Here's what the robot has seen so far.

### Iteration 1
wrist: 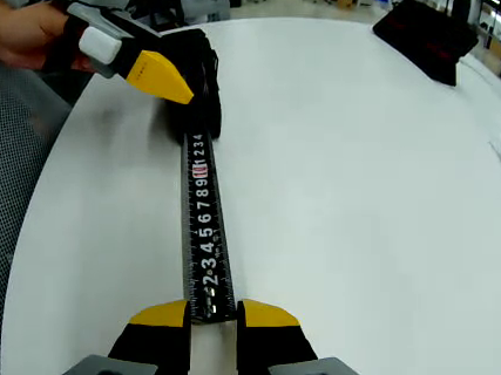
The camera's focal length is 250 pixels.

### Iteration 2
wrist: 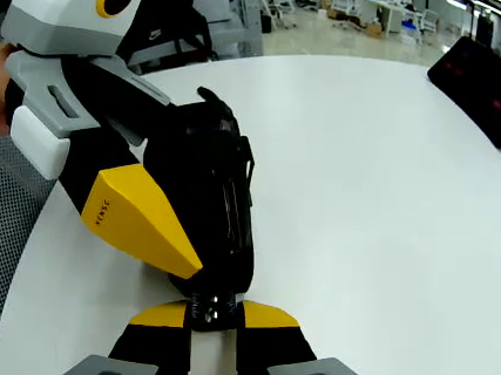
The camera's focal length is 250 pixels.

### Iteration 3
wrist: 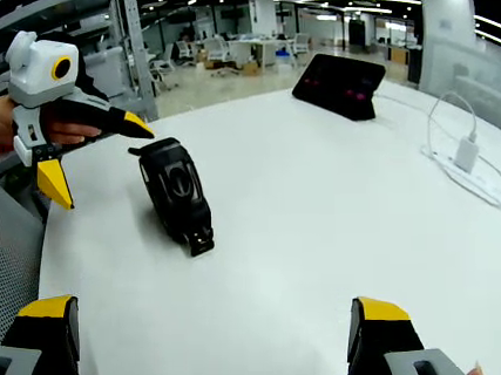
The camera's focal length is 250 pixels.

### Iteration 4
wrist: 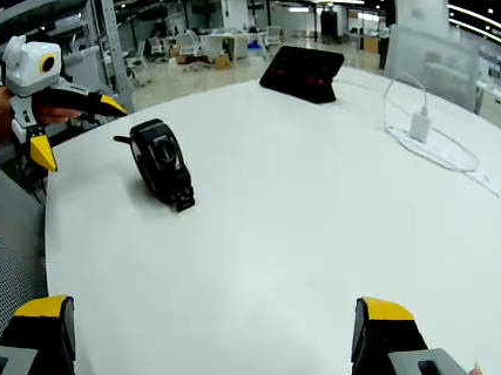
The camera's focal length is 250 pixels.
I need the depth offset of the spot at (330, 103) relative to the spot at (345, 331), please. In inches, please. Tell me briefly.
by 14.9 in
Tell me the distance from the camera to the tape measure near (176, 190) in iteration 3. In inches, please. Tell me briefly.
About 8.1 in from the camera.
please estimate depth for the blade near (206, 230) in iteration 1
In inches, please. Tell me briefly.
It's about 5.4 in away.
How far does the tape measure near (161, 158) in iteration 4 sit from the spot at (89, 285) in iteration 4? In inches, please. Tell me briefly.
About 6.0 in.
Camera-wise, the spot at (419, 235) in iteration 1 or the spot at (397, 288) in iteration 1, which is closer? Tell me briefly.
The nearer one is the spot at (397, 288) in iteration 1.
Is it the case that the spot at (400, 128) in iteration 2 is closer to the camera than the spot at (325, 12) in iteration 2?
yes
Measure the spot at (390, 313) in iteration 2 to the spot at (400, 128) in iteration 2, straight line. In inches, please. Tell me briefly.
Roughly 8.1 in in a straight line.
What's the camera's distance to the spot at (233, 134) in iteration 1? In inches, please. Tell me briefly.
Somewhere near 8.6 in.
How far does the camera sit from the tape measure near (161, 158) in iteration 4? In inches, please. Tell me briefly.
9.9 in or so.
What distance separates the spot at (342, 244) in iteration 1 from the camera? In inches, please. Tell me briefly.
Somewhere near 6.2 in.
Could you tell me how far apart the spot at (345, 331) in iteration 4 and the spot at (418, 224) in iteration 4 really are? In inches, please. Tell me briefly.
The distance is about 6.4 in.
